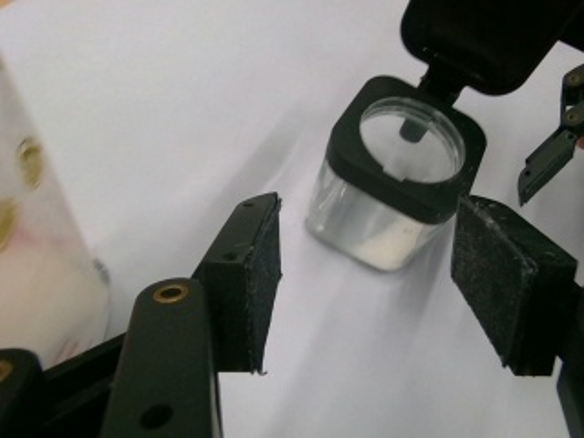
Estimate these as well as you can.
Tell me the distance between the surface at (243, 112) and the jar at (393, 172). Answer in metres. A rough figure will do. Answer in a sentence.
The distance from the surface at (243, 112) to the jar at (393, 172) is 0.15 m.
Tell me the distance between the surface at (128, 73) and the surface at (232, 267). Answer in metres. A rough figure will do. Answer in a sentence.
The distance from the surface at (128, 73) to the surface at (232, 267) is 0.27 m.
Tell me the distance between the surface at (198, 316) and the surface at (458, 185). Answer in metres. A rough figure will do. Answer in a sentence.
The distance from the surface at (198, 316) to the surface at (458, 185) is 0.16 m.
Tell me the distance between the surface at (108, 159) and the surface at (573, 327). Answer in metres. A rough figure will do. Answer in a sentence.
The distance from the surface at (108, 159) to the surface at (573, 327) is 0.26 m.
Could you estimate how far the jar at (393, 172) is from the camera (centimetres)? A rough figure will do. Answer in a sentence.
From where the picture was taken, the jar at (393, 172) is about 18 cm away.
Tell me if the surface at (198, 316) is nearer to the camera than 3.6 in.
Yes.
